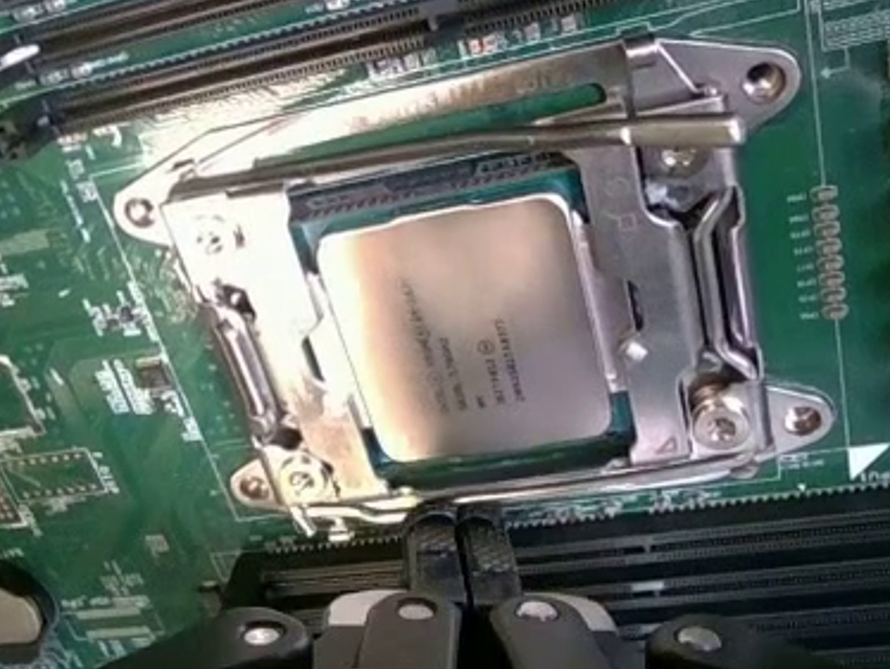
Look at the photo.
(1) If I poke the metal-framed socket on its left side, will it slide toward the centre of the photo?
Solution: no
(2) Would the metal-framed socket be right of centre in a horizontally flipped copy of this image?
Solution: no
